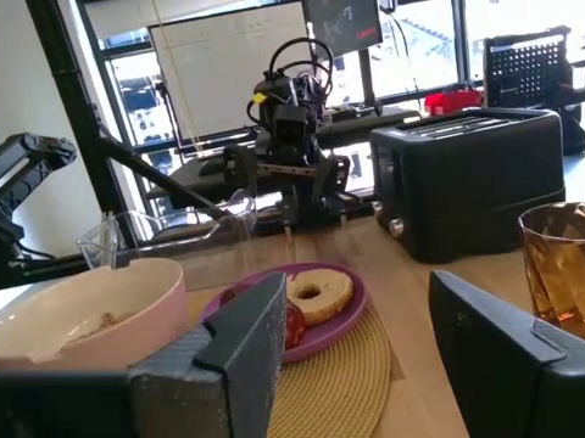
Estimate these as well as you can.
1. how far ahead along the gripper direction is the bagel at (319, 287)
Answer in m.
0.328 m
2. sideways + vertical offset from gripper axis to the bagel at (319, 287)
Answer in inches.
0.6 in left and 7.5 in down
